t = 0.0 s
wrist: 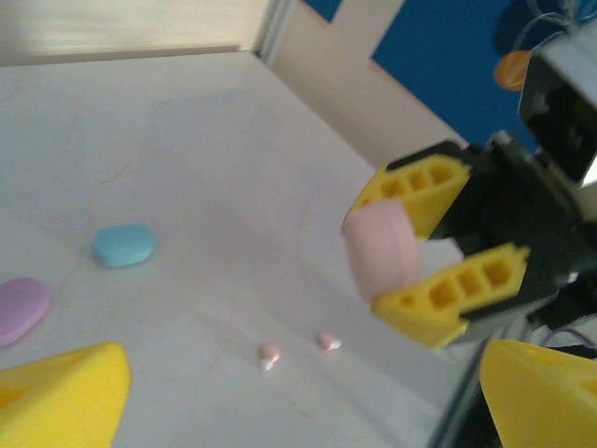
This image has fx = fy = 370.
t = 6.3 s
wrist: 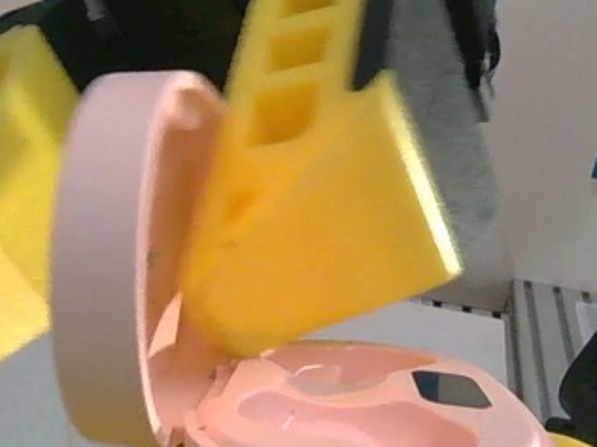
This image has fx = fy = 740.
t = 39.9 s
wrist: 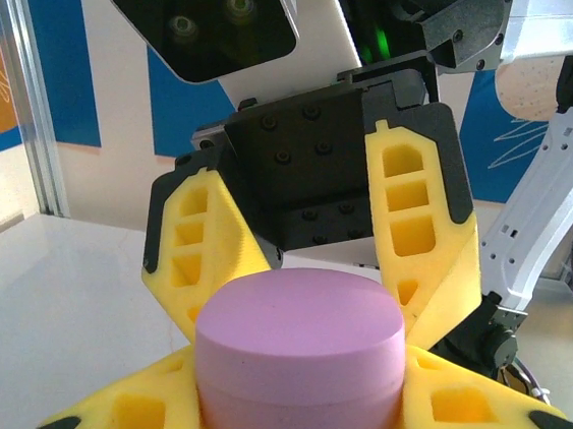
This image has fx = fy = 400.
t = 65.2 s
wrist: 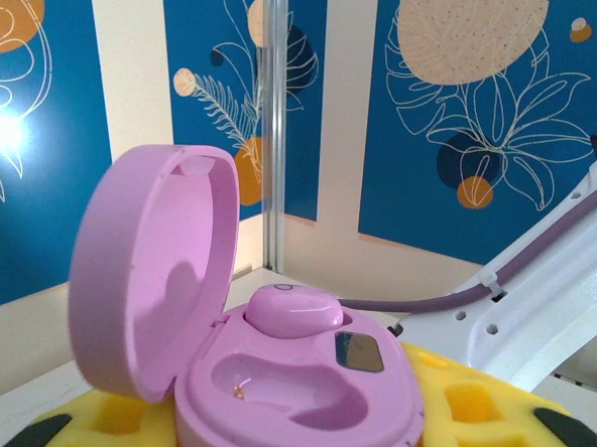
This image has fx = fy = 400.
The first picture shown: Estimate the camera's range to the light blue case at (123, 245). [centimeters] 37.6
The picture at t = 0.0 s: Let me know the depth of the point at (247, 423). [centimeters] 34.4
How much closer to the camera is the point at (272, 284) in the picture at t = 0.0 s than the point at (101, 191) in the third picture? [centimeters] 38.4
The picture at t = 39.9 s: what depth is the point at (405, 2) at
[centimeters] 20.3
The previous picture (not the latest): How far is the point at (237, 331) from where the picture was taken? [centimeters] 6.5
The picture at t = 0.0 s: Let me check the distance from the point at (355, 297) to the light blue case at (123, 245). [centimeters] 29.2
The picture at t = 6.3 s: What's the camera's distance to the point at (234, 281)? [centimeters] 9.2
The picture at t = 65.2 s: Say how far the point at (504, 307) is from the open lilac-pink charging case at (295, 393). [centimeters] 17.6
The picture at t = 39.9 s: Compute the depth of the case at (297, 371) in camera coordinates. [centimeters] 5.7
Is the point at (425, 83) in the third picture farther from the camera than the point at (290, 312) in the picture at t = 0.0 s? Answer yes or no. no
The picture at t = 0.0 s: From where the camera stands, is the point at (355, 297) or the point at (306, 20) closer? point at (355, 297)
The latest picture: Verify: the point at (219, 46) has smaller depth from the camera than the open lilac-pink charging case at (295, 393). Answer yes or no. no
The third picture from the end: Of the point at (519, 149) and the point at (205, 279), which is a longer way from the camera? point at (519, 149)
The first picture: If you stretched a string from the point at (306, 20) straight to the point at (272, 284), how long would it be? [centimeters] 59.5
